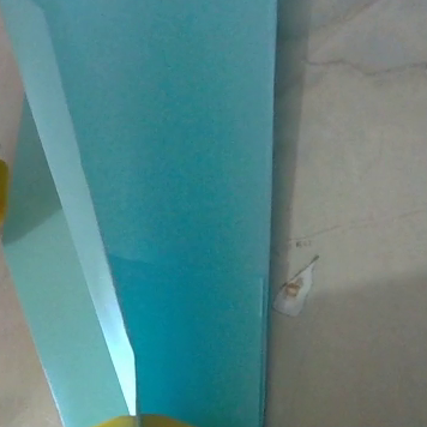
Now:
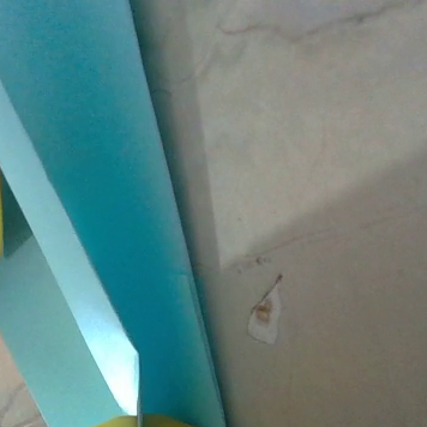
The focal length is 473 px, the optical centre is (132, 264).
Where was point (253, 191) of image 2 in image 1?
[306, 187]
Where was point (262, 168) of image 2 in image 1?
[319, 169]
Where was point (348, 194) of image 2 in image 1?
[393, 192]
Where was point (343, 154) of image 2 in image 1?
[395, 161]
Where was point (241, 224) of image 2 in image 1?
[288, 214]
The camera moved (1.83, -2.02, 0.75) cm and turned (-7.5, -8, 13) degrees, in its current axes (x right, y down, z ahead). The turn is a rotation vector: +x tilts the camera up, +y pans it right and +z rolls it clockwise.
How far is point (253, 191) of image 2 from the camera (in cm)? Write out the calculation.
Same point in image 1: (306, 187)
Lens distortion: small
With the camera's turn undone = (306, 187) rotated by (7.5, 8, -13) degrees = (361, 65)
Shift in y = 65 - 191 = -126 px
Pixels from centre = 65 - 264 = -199 px
Depth = (focal length * move down - pixels from centre * move ahead) / shift = (473 * (-2.02) - (-199) * 0.75) / (-126) = (-955.46 - (-149.25)) / (-126) = -806.21 / (-126) = 6.4 cm
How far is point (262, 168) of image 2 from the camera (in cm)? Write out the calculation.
Same point in image 1: (319, 169)
Lens distortion: small
With the camera's turn undone = (319, 169) rotated by (7.5, 8, -13) degrees = (373, 41)
Shift in y = 41 - 168 = -127 px
Pixels from centre = 41 - 264 = -223 px
Depth = (focal length * move down - pixels from centre * move ahead) / shift = (473 * (-2.02) - (-223) * 0.75) / (-127) = (-955.46 - (-167.25)) / (-127) = -788.21 / (-127) = 6.2 cm
